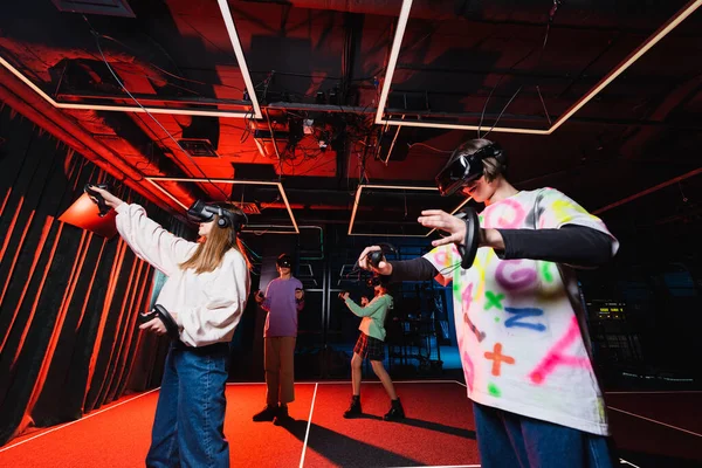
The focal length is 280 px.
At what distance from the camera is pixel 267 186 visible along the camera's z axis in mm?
5273

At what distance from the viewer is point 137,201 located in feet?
14.9

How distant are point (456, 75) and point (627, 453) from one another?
392cm

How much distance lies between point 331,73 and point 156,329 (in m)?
3.08

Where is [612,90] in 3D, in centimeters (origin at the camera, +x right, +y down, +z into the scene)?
(309, -169, 330)

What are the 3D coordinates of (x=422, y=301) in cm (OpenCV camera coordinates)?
(217, 203, 841)

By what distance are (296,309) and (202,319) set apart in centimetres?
226

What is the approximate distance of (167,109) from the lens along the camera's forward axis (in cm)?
250

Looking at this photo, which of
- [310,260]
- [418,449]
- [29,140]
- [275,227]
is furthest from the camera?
[310,260]

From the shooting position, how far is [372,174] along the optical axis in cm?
536

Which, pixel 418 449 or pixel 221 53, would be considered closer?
pixel 418 449

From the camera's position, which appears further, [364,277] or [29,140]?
[29,140]

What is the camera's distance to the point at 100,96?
8.21 feet

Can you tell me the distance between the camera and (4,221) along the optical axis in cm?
263

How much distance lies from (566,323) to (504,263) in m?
0.21

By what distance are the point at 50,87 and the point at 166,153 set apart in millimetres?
1954

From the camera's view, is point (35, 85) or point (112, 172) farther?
point (112, 172)

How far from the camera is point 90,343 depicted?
361 cm

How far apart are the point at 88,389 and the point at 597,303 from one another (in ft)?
36.0

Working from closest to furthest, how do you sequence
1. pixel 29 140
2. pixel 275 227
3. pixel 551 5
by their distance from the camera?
pixel 551 5, pixel 29 140, pixel 275 227

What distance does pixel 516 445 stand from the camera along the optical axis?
77 centimetres

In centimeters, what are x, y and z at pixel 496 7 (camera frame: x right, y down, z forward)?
(107, -166, 204)

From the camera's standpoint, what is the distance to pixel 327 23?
2.67m
